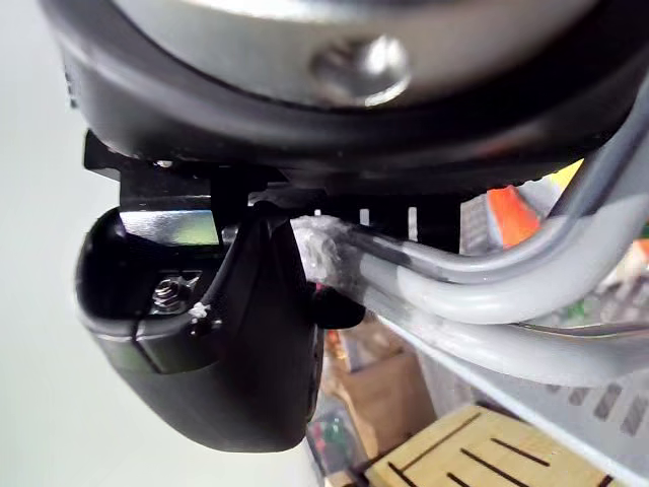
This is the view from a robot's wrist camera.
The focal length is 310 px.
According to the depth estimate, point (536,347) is 61 mm from the camera.
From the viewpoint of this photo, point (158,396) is 61 mm away.
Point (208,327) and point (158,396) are 22 mm apart.
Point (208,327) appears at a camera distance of 53 mm.
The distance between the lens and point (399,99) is 45 mm.
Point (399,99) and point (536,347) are 54 mm apart.
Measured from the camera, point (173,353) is 53 mm away.
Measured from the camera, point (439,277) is 65 mm away.
